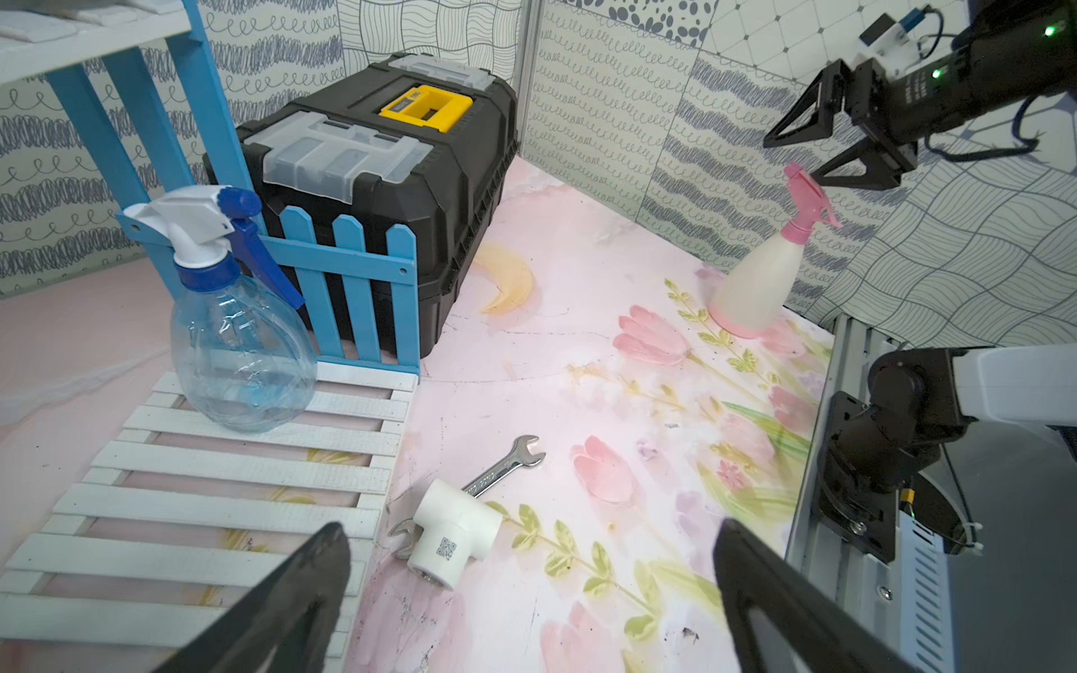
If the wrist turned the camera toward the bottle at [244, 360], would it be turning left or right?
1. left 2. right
1
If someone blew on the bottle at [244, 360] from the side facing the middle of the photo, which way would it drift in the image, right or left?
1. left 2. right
1
